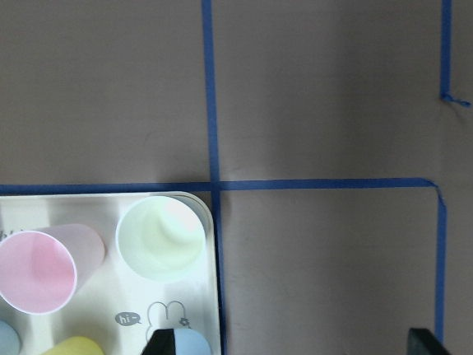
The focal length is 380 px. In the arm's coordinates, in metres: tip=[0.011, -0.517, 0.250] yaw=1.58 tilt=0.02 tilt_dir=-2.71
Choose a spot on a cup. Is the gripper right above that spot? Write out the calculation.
Cup: pixel (46, 263)
Going straight down, the gripper lands at: (280, 230)
Offset right in the picture ≈ -0.238 m
Offset up in the picture ≈ -0.024 m
Picture right, in the arm's axes = (cos(yaw), sin(yaw)) = (cos(1.58), sin(1.58)) = (-0.009, 1.000)
Picture up, in the arm's axes = (-sin(yaw), cos(yaw)) = (-1.000, -0.009)
Move = offset right × picture right + offset up × picture up = -0.238 × (-0.009, 1.000) + (-0.024) × (-1.000, -0.009) = (0.026, -0.238) m
Goal = tip + move = (0.011, -0.517) + (0.026, -0.238) = (0.037, -0.755) m
Distance to move = √(0.026² + (-0.238)²) = 0.239 m
Lined up (within 0.02 m)? 0.239 ≥ 0.02, so no
